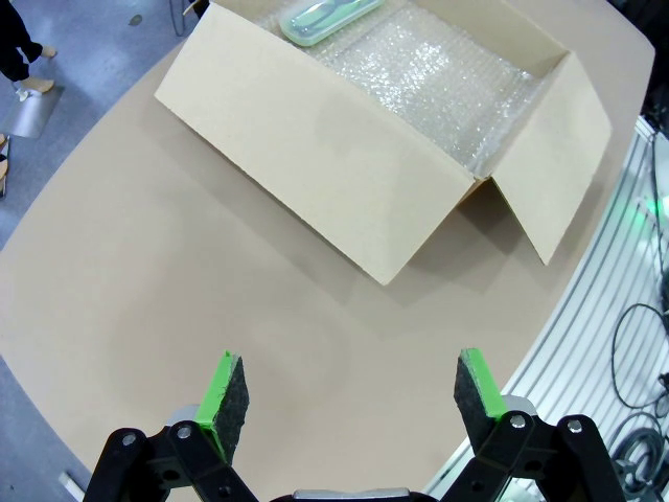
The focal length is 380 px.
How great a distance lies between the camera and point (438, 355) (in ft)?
1.251

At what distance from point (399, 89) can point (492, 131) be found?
0.406 feet

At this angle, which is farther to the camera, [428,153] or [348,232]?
[348,232]

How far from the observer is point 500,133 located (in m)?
0.399

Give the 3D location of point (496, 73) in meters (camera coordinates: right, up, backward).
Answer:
(0.220, 0.248, -0.441)

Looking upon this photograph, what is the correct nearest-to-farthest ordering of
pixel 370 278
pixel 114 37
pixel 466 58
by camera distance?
pixel 370 278 < pixel 466 58 < pixel 114 37

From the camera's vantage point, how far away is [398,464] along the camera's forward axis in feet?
1.169

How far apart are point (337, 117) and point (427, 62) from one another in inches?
7.98

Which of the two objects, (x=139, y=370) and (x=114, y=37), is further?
(x=114, y=37)

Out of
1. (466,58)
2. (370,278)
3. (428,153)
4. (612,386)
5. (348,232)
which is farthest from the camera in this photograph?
(612,386)

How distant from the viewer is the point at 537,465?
0.285 ft

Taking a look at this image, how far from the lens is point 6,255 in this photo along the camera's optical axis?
0.372 metres

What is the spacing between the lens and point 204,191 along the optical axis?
1.318 feet

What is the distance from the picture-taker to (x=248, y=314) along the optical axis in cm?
37.9

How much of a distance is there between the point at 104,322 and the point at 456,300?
0.392 meters

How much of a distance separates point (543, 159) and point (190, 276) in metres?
0.381

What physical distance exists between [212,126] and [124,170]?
0.445 ft

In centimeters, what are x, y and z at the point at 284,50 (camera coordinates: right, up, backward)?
(-4.8, 20.1, -33.0)

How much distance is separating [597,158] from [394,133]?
0.269 meters

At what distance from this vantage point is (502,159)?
0.304 meters

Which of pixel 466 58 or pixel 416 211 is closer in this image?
pixel 416 211

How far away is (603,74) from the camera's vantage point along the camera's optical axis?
47.5cm

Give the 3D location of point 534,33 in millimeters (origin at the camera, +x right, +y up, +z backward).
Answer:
(255, 283, -376)
